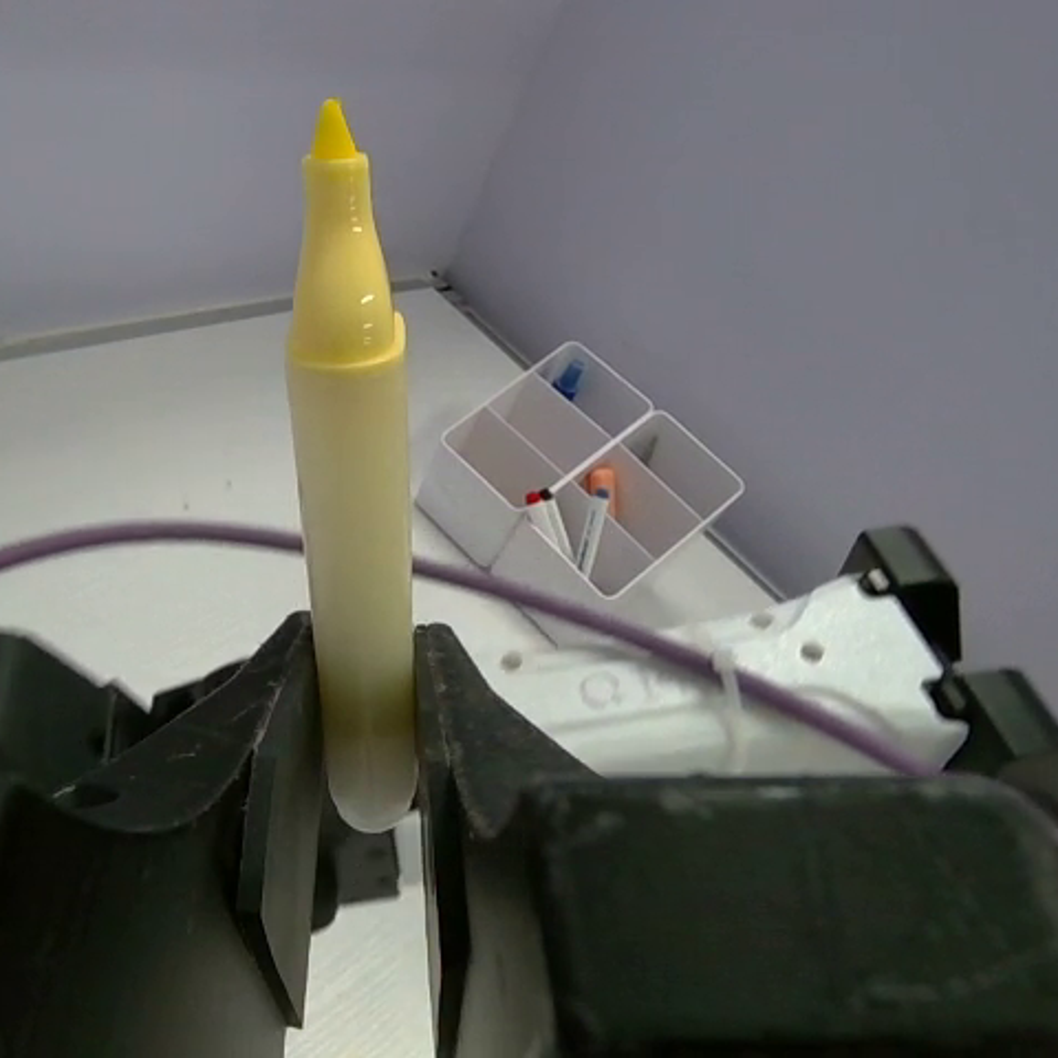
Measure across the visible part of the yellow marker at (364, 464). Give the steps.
Actual size: about 1.4 cm
Endpoints: (295, 468), (406, 463)
Size in the image = sqrt((406 - 295)^2 + (468 - 463)^2) = 111 px
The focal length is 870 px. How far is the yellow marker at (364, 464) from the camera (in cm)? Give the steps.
Depth = focal length * actual size / size in the image = 870 * 1.4 / 111 = 11.0 cm
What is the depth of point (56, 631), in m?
0.533
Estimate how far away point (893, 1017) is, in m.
0.029
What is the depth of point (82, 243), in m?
0.693
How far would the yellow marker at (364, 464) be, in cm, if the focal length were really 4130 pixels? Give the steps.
Depth = focal length * actual size / size in the image = 4130 * 1.4 / 111 = 52.1 cm
